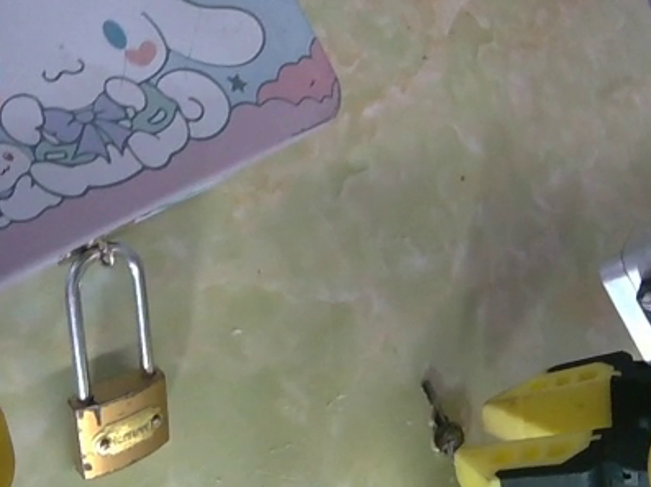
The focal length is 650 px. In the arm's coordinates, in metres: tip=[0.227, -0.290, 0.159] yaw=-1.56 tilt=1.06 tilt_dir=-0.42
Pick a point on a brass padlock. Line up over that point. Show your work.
Brass padlock: pixel (118, 417)
Where the gripper would land: (74, 430)
Error right in the image ≈ 0.012 m
Error up in the image ≈ 0.004 m
Image right, in the arm's axes = (cos(yaw), sin(yaw)) = (cos(-1.56), sin(-1.56)) = (0.011, -1.000)
Image up, in the arm's axes = (-sin(yaw), cos(yaw)) = (1.000, 0.011)
Move = error right × image right + error up × image up = 0.012 × (0.011, -1.000) + 0.004 × (1.000, 0.011) = (0.004, -0.012) m
Target = tip + move = (0.227, -0.290) + (0.004, -0.012) = (0.231, -0.302) m
Length of the move = √(0.004² + (-0.012)²) = 0.013 m
Already lined up (within 0.02 m)? 0.013 < 0.02, so yes
